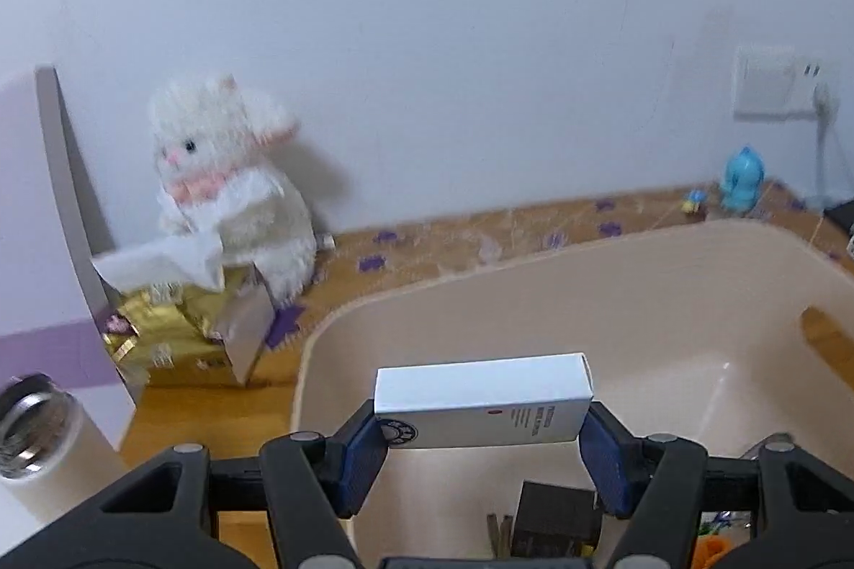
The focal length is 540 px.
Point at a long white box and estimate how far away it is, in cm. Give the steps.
Location: (480, 408)
Edge pixels: (373, 413), (592, 396)
Apparent size = sqrt((592 - 373)^2 + (413 - 396)^2) = 220 px
Real size: about 5.6 cm
Distance from the camera = focal length * real size / apparent size = 540 * 5.6 / 220 = 13.7 cm
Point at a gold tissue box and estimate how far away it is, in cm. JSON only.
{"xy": [186, 322], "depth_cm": 39.2}
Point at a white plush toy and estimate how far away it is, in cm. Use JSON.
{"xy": [232, 189], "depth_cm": 42.8}
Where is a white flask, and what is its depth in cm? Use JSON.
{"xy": [42, 449], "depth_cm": 17.5}
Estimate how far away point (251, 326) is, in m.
0.426
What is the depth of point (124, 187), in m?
0.518
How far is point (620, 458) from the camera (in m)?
0.108
